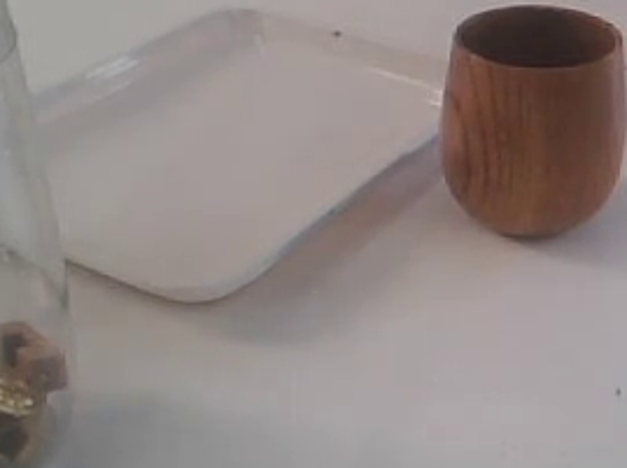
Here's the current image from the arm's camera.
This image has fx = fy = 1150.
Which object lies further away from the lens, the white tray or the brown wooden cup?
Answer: Comparing the brown wooden cup and the white tray, the more distant object is the white tray.
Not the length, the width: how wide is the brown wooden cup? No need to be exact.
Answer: The real-world width of the brown wooden cup is close to 7 cm.
